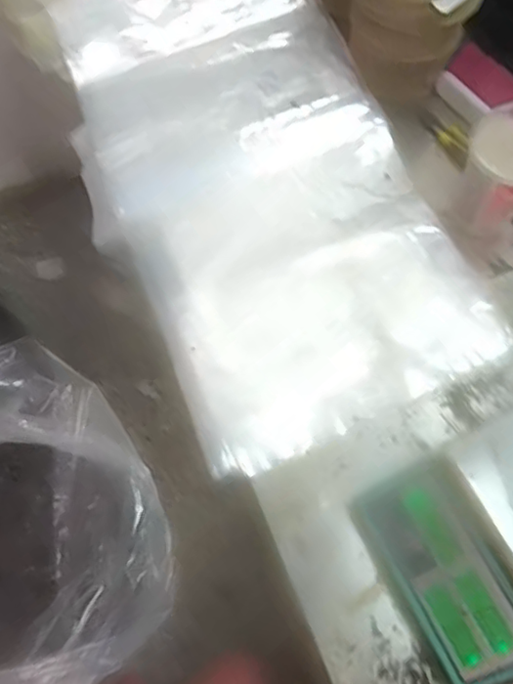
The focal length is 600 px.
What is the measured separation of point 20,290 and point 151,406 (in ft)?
1.510

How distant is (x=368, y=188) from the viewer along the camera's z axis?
2.542 feet

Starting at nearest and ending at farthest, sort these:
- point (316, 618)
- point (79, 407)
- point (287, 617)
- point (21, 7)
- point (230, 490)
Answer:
point (79, 407) → point (316, 618) → point (21, 7) → point (287, 617) → point (230, 490)

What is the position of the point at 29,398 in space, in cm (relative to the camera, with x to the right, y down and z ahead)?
(-14.4, 3.6, 38.7)

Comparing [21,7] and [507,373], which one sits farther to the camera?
[21,7]

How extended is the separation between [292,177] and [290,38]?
0.815 feet

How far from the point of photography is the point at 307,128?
787 millimetres

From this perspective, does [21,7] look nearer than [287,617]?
Yes

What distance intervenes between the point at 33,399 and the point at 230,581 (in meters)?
0.902

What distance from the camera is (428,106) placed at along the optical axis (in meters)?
0.840

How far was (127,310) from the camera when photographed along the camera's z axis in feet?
4.522

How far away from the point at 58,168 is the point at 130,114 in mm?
718

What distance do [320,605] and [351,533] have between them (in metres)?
0.077

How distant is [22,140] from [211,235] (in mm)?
863

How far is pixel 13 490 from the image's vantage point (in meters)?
0.486

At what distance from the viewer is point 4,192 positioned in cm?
145.4

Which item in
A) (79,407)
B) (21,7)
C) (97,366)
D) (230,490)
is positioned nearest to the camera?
(79,407)

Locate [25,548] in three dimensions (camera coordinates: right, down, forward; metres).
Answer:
(-0.176, 0.158, 0.467)

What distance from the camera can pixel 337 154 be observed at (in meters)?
0.779

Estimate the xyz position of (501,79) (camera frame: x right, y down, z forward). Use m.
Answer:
(0.326, -0.349, 0.778)

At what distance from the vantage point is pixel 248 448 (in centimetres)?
66.4

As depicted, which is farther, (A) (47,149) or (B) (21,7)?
(A) (47,149)

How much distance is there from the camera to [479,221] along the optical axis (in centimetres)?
71.3
